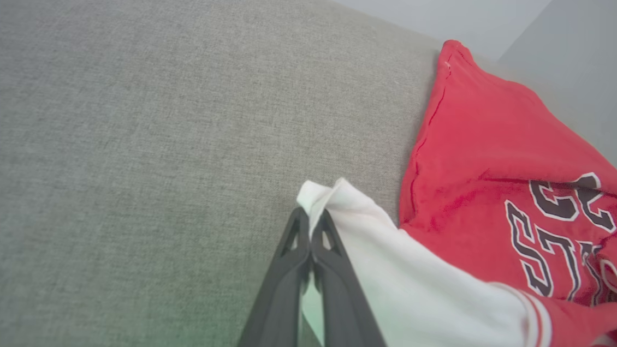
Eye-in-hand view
Pixel 325,108 is at a depth of 192 millimeters.
Pixel 215,284 is at a depth of 122 millimeters.
Pixel 457,69 is at a depth of 273 millimeters.
